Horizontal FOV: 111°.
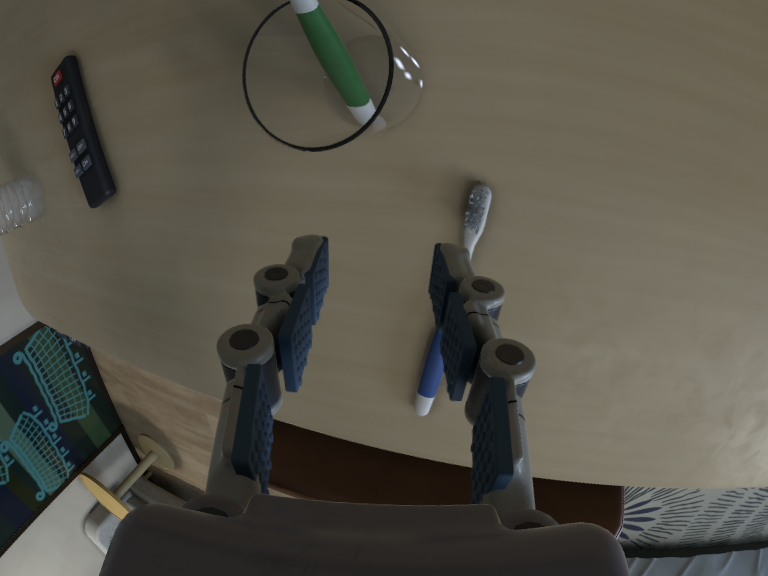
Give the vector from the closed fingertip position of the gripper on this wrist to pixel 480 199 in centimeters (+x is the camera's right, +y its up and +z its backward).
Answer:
(5.8, 5.2, -8.1)

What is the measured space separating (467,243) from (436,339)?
7.3cm

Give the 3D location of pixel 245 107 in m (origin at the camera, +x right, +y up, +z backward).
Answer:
(-0.099, 0.129, -0.250)

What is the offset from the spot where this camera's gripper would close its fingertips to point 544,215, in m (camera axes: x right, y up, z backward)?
(0.100, 0.045, -0.086)

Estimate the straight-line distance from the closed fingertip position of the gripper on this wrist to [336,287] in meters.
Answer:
0.154

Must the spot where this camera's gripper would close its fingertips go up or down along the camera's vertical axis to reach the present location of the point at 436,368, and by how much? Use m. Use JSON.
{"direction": "down", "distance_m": 0.058}

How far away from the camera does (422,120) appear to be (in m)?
0.223

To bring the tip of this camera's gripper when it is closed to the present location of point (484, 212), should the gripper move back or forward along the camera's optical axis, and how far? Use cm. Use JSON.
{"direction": "forward", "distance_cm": 9.2}

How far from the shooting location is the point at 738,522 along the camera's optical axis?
4.018 ft

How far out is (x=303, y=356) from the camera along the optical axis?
11.6 cm

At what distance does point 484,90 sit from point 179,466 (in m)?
2.926

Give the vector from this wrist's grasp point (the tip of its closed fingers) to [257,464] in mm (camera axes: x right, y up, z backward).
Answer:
(-24, -36, 68)

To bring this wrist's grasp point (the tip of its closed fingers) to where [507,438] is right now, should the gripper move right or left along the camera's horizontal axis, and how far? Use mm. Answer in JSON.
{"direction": "right", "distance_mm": 27}

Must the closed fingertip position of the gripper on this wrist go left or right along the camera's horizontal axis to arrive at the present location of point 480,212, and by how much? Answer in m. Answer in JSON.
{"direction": "right", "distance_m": 0.060}

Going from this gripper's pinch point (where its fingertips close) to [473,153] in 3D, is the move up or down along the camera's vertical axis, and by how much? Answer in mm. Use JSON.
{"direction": "up", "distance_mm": 81}

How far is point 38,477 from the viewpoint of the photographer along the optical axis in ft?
5.230

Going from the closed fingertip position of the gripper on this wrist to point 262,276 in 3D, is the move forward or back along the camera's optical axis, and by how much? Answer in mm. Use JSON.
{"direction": "back", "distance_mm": 20}

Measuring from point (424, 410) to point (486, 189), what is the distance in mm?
178

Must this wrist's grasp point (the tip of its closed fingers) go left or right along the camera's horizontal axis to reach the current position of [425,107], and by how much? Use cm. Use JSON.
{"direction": "right", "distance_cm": 2.7}

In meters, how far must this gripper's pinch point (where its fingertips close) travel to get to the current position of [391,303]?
0.144
